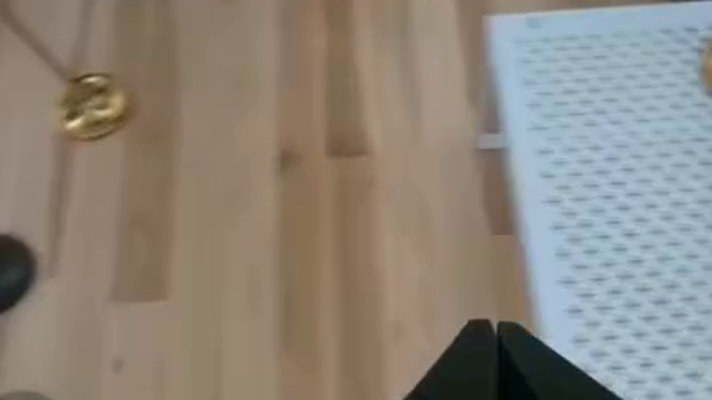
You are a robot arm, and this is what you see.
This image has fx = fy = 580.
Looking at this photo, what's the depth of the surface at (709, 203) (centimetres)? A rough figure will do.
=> Around 31 centimetres.
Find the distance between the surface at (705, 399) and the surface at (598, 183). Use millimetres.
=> Around 129 millimetres.
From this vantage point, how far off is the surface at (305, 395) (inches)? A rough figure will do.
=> Around 17 inches.
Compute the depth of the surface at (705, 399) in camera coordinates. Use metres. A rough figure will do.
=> Around 0.26 metres.
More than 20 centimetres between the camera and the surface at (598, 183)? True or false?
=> True.
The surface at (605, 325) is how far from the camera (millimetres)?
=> Around 288 millimetres.
